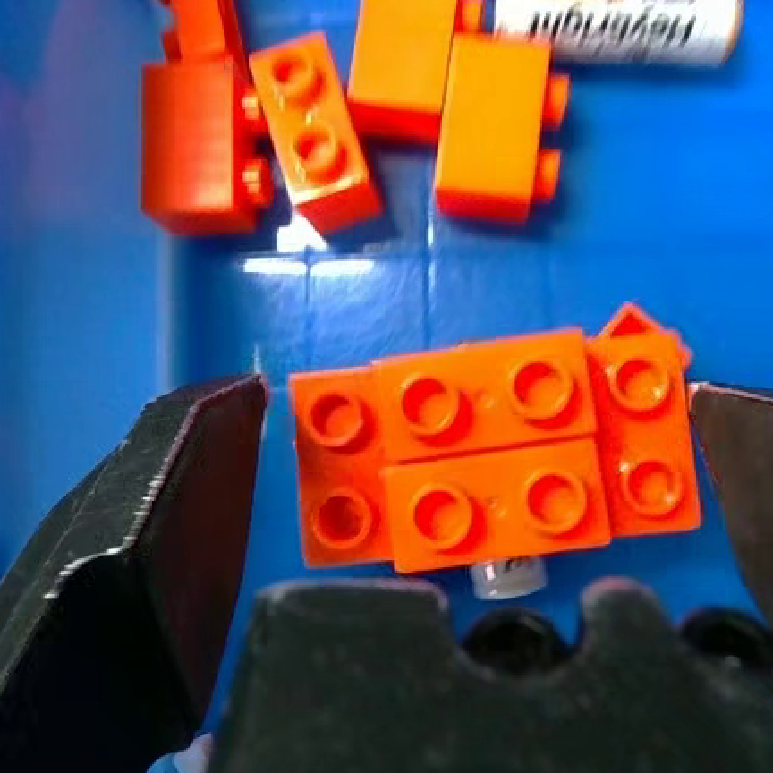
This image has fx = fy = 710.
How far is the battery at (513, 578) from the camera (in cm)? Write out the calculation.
Real size ≈ 1.4 cm
Opposite edges: (473, 585), (545, 573)
Size in the image = √((545 - 473)² + (585 - 573)²) = 73 px
Distance = focal length · real size / size in the image = 710 · 1.4 / 73 = 13.6 cm
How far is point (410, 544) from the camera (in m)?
0.107
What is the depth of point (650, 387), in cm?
11.4
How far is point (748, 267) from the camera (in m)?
0.142
